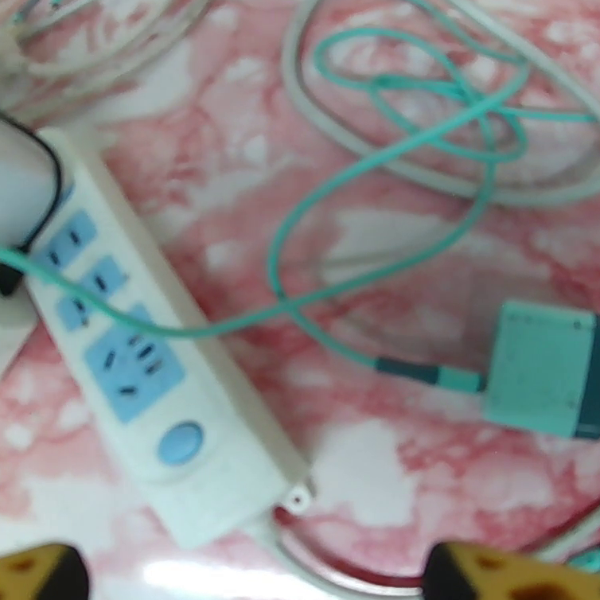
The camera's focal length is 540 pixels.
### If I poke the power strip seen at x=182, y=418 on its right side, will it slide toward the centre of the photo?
No.

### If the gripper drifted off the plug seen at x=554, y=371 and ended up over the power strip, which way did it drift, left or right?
Left.

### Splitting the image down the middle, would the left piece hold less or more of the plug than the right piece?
Less.

